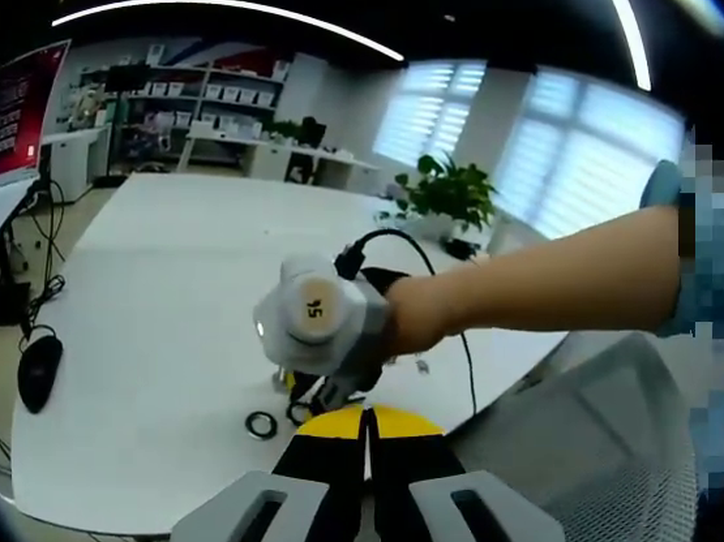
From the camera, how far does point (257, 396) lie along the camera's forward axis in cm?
28.6

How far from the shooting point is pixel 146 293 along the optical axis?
0.35m

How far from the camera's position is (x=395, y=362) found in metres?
0.42

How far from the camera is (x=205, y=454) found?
198 millimetres

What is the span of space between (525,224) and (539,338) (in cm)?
224.5

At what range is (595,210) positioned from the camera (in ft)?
5.99

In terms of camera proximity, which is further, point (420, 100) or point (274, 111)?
point (274, 111)

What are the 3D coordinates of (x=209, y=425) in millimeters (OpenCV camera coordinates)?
(-164, 162, 228)

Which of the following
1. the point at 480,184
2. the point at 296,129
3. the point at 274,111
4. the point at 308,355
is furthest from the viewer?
the point at 274,111

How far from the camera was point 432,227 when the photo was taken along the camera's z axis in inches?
45.25

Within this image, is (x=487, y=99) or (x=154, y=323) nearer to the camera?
(x=154, y=323)

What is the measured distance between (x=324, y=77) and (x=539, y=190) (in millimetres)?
4969

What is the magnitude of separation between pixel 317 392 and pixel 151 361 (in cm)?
22.5

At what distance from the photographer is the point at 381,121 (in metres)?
4.59

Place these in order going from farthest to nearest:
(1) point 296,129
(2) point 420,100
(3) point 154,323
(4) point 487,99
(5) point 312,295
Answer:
1. (2) point 420,100
2. (1) point 296,129
3. (4) point 487,99
4. (3) point 154,323
5. (5) point 312,295

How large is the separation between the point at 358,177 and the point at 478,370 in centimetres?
406.3

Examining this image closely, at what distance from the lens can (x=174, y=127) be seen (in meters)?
3.78

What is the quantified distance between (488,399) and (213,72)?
19.813 feet

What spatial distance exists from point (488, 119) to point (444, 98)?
1.03 metres

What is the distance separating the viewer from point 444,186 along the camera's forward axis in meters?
1.03

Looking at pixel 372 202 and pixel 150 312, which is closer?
pixel 150 312

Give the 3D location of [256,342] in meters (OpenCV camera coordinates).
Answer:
(-0.150, 0.099, 0.362)

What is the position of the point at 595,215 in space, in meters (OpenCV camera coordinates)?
(2.137, -0.548, 1.829)
